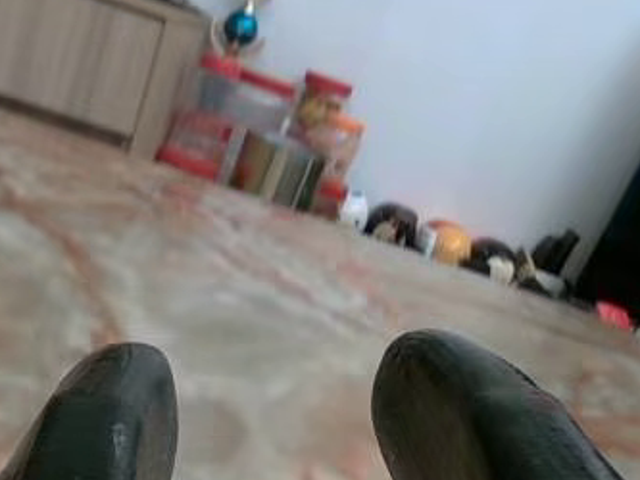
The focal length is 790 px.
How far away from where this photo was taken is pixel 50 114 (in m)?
1.043

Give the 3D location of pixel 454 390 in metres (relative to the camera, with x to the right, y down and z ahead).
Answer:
(0.014, 0.016, 0.083)

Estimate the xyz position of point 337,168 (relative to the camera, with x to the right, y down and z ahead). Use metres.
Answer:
(0.028, -0.137, 1.518)

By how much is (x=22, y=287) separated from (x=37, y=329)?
5.5 cm

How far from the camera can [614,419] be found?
63.0 cm

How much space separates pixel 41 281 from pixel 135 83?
24.19 inches

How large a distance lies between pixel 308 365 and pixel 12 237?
22.4cm

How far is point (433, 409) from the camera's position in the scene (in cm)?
8.6

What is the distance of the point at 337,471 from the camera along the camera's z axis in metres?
0.384

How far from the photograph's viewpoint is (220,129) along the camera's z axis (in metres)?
1.373

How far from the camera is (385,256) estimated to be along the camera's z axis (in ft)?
2.907

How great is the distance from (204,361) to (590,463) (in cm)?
39.2

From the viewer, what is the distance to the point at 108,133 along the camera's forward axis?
3.459 ft

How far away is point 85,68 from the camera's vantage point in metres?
1.027

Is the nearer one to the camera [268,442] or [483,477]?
[483,477]

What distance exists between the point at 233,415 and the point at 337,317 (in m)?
0.226

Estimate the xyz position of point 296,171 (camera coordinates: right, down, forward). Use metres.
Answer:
(-0.043, -0.116, 1.350)

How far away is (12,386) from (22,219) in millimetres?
248

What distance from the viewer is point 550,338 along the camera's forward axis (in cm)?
81.2
